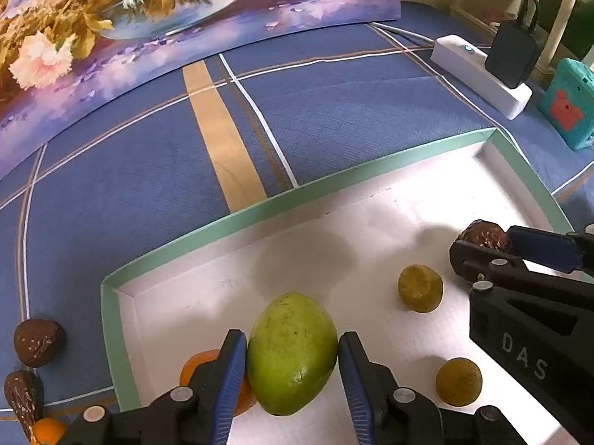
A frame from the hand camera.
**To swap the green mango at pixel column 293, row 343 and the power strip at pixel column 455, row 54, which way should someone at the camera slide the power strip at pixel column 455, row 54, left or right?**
Left.

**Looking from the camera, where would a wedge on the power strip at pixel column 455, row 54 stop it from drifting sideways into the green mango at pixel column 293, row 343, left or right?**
Left.

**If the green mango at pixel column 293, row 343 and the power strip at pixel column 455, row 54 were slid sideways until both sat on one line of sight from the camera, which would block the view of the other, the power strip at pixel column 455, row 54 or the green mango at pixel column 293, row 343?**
The green mango.

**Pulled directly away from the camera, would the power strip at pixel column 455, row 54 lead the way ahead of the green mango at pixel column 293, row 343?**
Yes.

